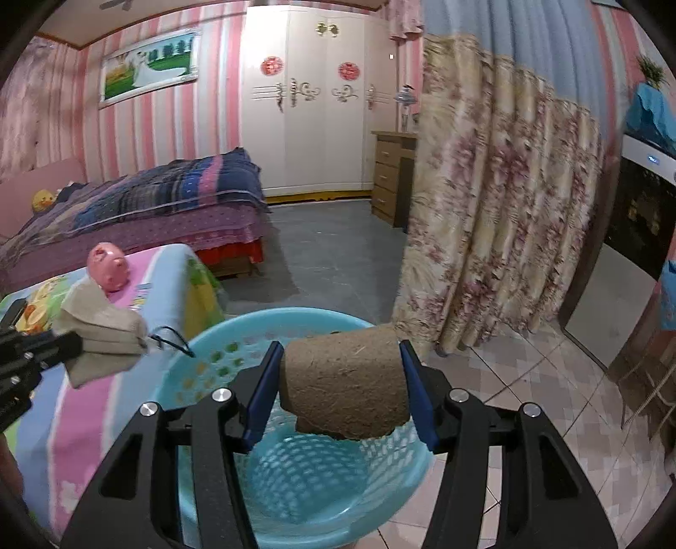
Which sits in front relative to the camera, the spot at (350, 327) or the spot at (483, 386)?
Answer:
the spot at (350, 327)
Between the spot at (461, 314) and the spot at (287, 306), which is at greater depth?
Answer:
the spot at (287, 306)
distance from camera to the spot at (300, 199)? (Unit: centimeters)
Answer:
250.9 cm
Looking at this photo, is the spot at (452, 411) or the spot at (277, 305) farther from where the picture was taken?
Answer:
the spot at (277, 305)
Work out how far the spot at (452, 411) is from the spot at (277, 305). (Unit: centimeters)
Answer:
110.1 cm
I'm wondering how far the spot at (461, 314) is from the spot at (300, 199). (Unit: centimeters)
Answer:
213.1 cm
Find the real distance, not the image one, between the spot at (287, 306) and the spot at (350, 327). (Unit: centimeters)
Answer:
88.1 cm
